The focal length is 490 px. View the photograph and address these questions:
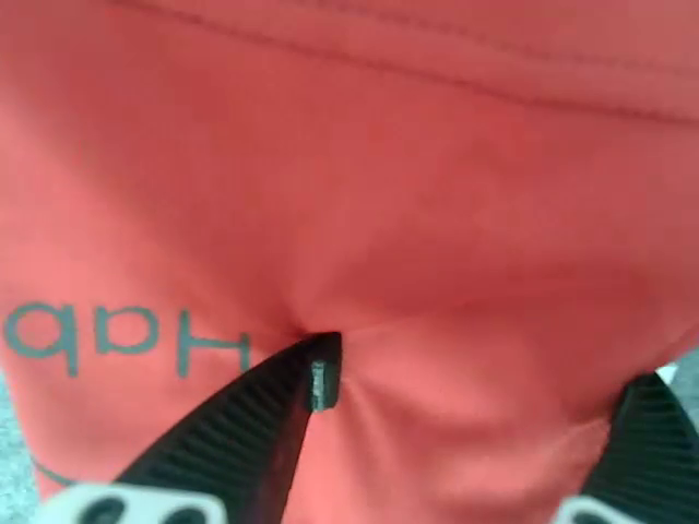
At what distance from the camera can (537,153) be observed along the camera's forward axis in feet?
0.36

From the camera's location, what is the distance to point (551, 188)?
4.39 inches

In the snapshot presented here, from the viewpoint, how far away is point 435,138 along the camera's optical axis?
0.11 meters

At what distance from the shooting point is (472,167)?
0.11 m

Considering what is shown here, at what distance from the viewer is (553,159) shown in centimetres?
11.1

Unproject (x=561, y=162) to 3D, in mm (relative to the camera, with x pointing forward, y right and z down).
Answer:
(111, 46, -23)

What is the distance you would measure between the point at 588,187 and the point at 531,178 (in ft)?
0.04

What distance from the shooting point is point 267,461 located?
9.0 cm

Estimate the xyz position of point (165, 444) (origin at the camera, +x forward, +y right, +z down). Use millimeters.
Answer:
(88, -34, 32)

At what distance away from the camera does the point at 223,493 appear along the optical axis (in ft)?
0.27

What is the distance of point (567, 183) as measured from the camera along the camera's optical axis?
111 mm

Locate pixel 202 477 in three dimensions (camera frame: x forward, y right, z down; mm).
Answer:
(84, -26, 36)

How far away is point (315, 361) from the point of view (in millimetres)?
118
